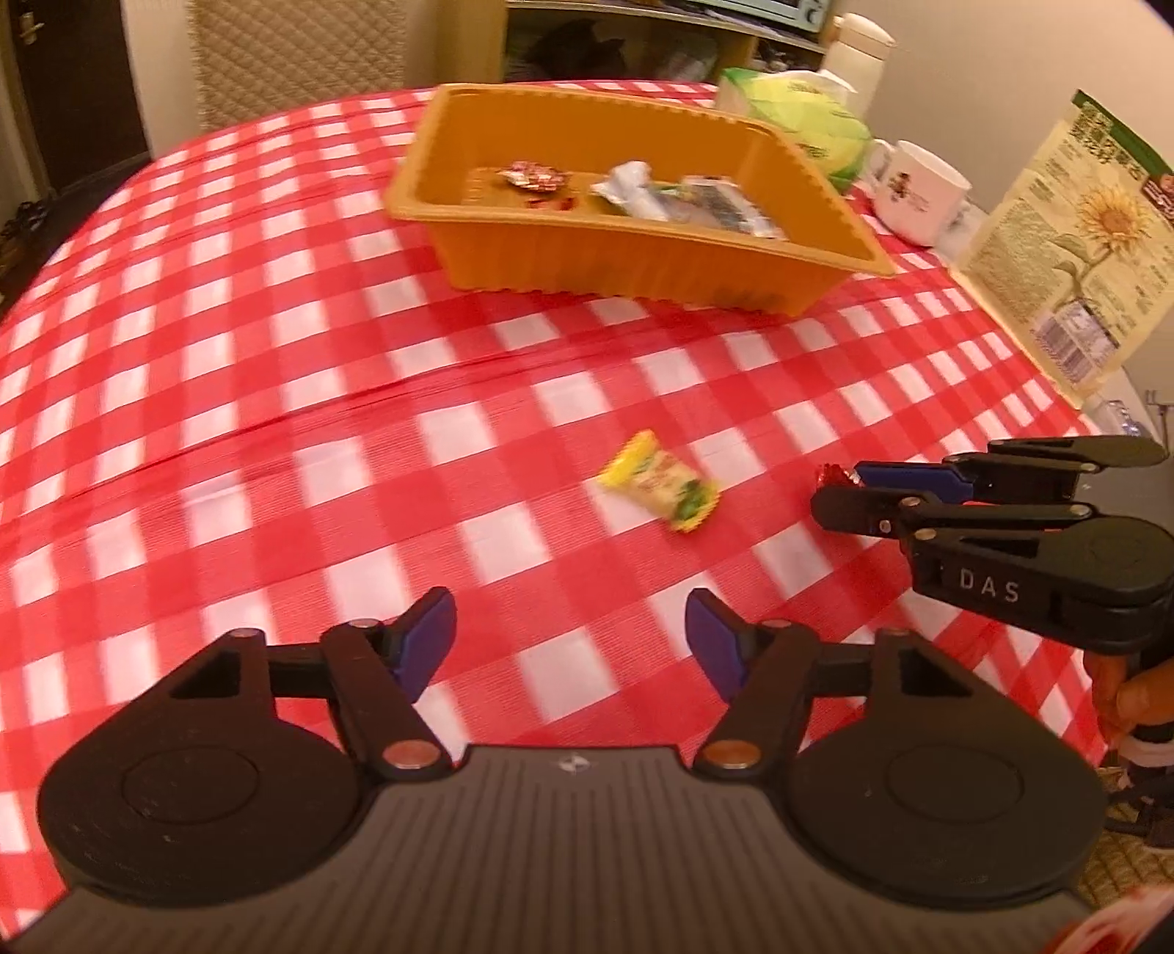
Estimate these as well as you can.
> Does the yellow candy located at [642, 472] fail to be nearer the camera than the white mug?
no
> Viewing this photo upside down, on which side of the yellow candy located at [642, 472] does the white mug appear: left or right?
left
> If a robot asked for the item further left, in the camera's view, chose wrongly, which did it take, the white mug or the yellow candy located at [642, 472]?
the white mug
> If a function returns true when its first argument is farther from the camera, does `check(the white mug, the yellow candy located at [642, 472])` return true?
yes
